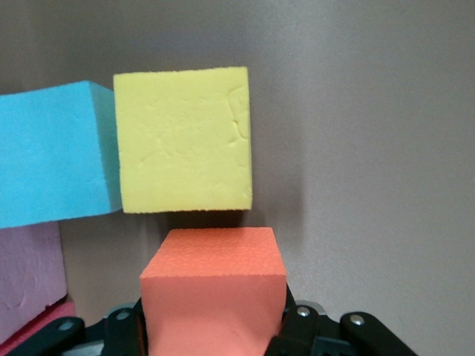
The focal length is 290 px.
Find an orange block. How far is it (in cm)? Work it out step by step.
Position in the image: (213, 285)
Edges: (142, 291), (285, 291)
Size in pixels = 285 - 142 = 143 px
True size ≈ 5.5 cm
Distance from the camera = focal length * true size / size in pixels = 290 * 5.5 / 143 = 11.2 cm
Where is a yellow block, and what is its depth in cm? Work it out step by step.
Position in the image: (183, 130)
Edges: (180, 71), (186, 209)
Size in pixels = sqrt((186 - 180)^2 + (209 - 71)^2) = 138 px
True size ≈ 6.0 cm
Distance from the camera = focal length * true size / size in pixels = 290 * 6.0 / 138 = 12.6 cm
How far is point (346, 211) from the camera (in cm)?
18.2
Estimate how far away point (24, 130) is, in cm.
12.7
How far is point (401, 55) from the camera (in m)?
0.17
